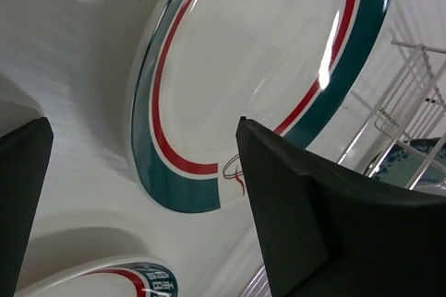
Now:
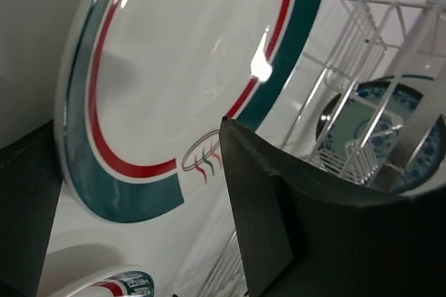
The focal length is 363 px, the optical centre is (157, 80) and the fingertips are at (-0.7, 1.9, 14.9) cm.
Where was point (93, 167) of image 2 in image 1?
[150, 147]
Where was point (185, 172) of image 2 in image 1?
[225, 179]
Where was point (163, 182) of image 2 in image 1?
[205, 182]
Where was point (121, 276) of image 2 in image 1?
[142, 266]
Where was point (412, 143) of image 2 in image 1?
out of view
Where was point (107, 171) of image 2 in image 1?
[159, 156]
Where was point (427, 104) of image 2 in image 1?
out of view
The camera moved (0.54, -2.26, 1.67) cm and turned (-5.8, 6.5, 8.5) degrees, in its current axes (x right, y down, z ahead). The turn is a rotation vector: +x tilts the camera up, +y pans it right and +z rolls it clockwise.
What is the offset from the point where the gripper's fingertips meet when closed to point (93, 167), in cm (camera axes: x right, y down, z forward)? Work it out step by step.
Same point in image 1: (150, 147)
Lens distortion: small
Corrected for the turn = (150, 147) rotated by (5.8, -6.5, -8.5) degrees = (116, 113)
Parallax in y = 113 - 167 = -54 px
Pixels from centre = 113 - 80 = 33 px
Depth = (focal length × move down - pixels from centre × move ahead) / parallax = (363 × (-2.26) - 33 × 1.67) / (-54) = (-820.38 - 55.11) / (-54) = -875.49 / (-54) = 16.2 cm
Right of the camera = (x - centre x) × depth / focal length = (93 - 157) × 16.2 / 363 = -2.9 cm
Down from the camera = (y - centre y) × depth / focal length = (167 - 80) × 16.2 / 363 = 3.9 cm
From the fingertips = (right, down, depth) - fingertips = (-2.9, 3.9, 16.2) - (-0.7, 1.9, 14.9) = (-2.2, 2.0, 1.3) cm
Between the fingers? no
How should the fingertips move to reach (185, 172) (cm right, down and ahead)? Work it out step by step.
Same point in image 1: (225, 179)
Lens distortion: small
Corrected for the turn = (225, 179) rotated by (5.8, -6.5, -8.5) degrees = (193, 132)
Parallax in y = 132 - 172 = -40 px
Pixels from centre = 132 - 80 = 52 px
Depth = (focal length × move down - pixels from centre × move ahead) / parallax = (363 × (-2.26) - 52 × 1.67) / (-40) = (-820.38 - 86.84) / (-40) = -907.22 / (-40) = 22.7 cm
Right of the camera = (x - centre x) × depth / focal length = (185 - 157) × 22.7 / 363 = 1.8 cm
Down from the camera = (y - centre y) × depth / focal length = (172 - 80) × 22.7 / 363 = 5.8 cm
From the fingertips = (right, down, depth) - fingertips = (1.8, 5.8, 22.7) - (-0.7, 1.9, 14.9) = (2.5, 3.9, 7.8) cm
Between the fingers? no
